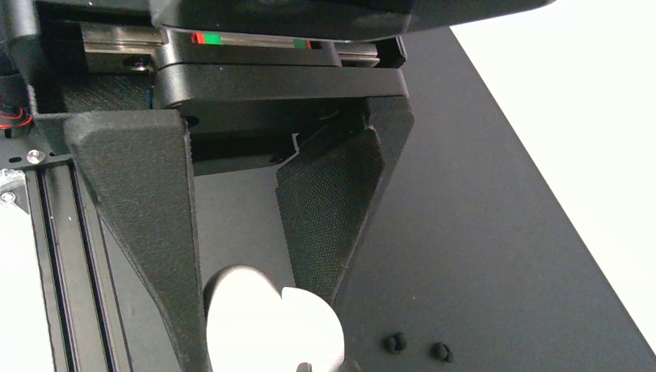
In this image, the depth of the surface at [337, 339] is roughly 10.4 centimeters.
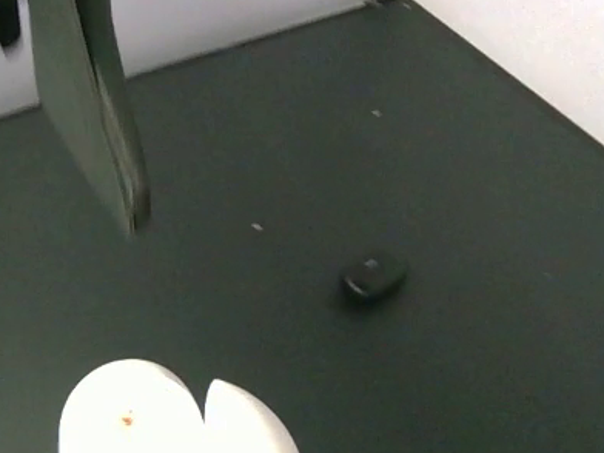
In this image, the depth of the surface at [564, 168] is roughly 74.9 centimeters.
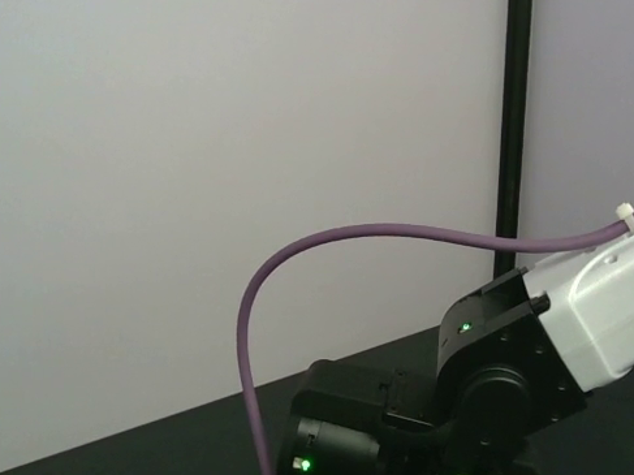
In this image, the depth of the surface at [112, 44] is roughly 64.3 centimeters.
